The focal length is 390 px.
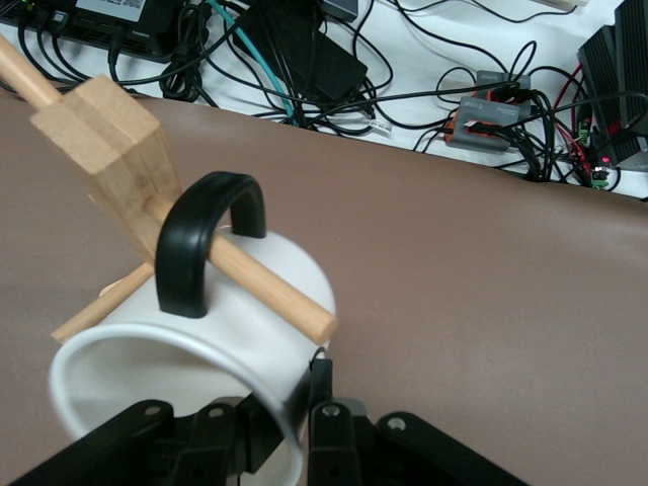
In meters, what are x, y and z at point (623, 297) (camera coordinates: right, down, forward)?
(0.418, 0.070, 0.549)

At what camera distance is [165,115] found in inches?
19.18

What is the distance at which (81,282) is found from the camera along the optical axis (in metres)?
0.412

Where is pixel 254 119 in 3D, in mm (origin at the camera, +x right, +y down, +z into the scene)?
(-95, -167, 512)

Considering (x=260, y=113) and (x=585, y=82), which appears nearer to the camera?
(x=260, y=113)

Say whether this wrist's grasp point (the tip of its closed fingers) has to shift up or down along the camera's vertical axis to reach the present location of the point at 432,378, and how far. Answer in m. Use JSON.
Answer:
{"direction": "down", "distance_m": 0.091}

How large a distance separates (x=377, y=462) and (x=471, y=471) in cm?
2.7

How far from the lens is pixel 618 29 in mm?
641

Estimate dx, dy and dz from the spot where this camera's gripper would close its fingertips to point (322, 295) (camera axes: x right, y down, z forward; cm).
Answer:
(0.8, -4.1, 0.8)

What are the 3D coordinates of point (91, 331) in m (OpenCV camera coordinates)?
(-0.074, 0.026, 0.121)

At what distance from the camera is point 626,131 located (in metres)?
0.601

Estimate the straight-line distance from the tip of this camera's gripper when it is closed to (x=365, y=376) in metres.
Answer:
0.297

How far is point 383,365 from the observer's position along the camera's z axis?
452 millimetres

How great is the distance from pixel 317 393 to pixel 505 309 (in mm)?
443

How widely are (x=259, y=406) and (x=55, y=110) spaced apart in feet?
0.345

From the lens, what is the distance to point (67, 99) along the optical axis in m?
0.112

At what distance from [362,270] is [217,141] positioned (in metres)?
0.244

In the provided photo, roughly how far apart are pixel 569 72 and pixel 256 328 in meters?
0.803

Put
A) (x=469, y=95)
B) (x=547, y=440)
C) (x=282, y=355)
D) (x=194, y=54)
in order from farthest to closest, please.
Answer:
(x=469, y=95) > (x=194, y=54) > (x=547, y=440) > (x=282, y=355)

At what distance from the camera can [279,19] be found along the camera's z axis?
0.538 meters

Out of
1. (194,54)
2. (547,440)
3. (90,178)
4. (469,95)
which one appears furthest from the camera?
(469,95)

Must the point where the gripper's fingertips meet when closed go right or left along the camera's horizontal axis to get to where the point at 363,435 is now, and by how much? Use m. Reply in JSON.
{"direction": "right", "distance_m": 0.021}

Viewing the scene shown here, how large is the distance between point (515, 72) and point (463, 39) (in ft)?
0.349

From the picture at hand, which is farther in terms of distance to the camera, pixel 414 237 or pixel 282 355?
pixel 414 237

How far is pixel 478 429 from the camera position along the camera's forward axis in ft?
1.477

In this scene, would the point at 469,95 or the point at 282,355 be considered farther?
the point at 469,95

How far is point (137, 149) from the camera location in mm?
112
